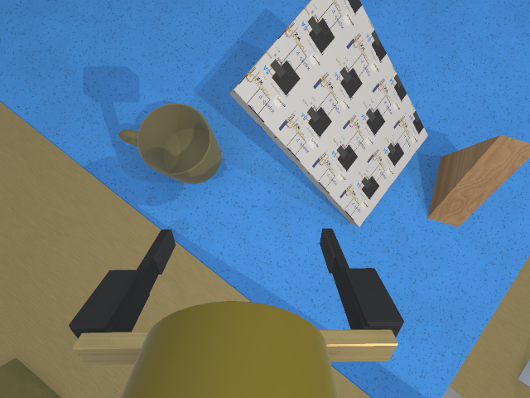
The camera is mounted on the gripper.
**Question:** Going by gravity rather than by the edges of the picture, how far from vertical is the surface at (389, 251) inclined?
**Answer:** about 90 deg

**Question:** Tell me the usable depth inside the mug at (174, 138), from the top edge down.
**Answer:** about 2.3 in

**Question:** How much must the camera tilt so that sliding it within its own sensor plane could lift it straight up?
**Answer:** about 84 deg

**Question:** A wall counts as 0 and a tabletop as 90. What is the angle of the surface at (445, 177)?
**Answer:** about 0 deg

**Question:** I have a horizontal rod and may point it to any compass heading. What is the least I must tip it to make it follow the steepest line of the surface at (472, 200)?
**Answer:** about 42 deg

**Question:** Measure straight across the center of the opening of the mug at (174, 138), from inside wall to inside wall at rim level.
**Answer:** about 3.1 in

